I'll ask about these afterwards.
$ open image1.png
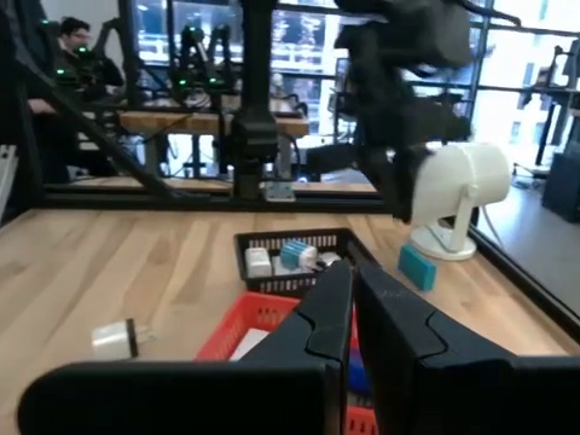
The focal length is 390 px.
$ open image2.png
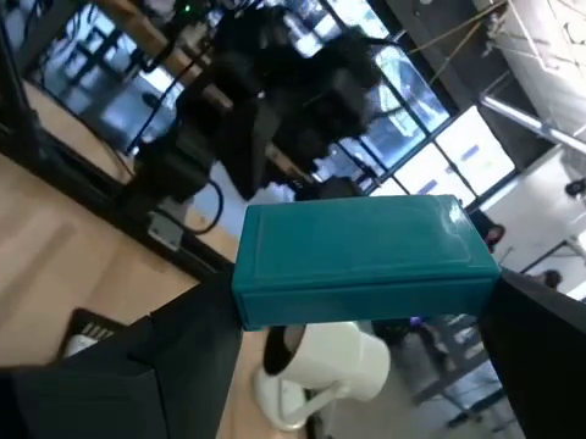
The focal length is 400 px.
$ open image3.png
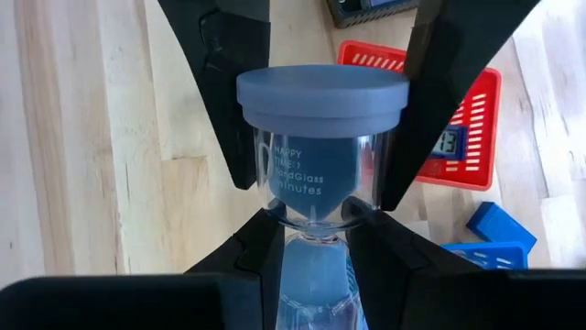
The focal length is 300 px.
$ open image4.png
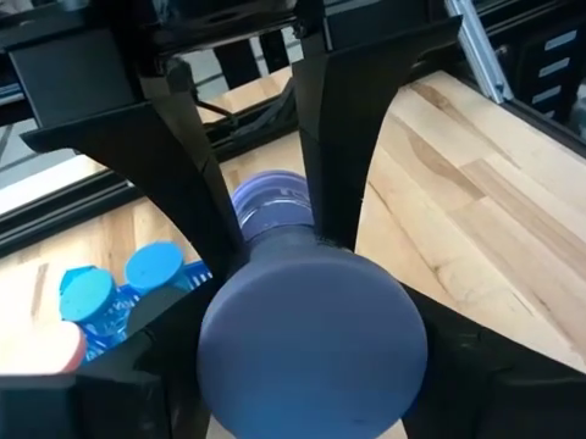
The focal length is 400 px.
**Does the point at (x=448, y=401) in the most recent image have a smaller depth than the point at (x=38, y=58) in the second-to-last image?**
yep

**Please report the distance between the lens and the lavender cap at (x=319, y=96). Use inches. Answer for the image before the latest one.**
2.3 in

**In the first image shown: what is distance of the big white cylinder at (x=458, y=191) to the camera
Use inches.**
20.7 in

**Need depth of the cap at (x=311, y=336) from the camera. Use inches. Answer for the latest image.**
2.8 in

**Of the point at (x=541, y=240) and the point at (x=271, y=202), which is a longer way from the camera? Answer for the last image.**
the point at (x=541, y=240)

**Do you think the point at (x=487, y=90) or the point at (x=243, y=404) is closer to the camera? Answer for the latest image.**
the point at (x=243, y=404)

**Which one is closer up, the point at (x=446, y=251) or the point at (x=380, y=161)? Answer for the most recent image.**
the point at (x=446, y=251)

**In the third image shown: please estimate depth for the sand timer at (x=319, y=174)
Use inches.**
2.8 in

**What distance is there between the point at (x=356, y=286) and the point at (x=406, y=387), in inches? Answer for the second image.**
131.6 in

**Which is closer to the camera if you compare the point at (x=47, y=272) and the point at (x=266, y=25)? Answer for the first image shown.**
the point at (x=47, y=272)

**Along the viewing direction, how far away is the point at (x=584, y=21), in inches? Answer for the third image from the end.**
119.9 in

